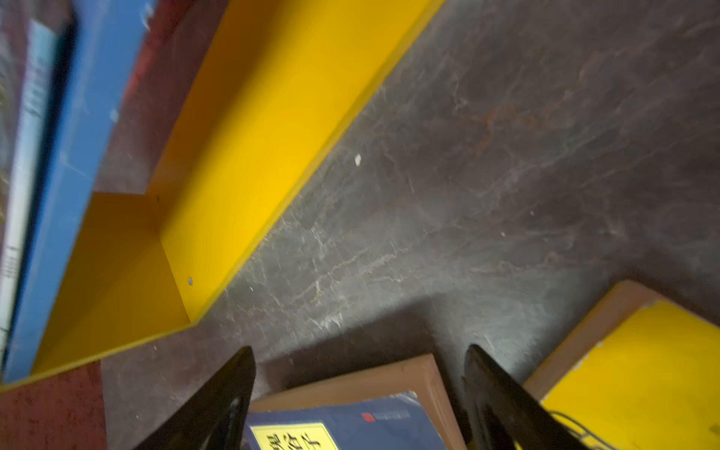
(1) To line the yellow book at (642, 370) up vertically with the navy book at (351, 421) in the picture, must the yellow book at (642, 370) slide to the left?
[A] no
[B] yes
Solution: B
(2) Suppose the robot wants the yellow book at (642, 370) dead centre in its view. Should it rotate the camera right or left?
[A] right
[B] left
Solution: A
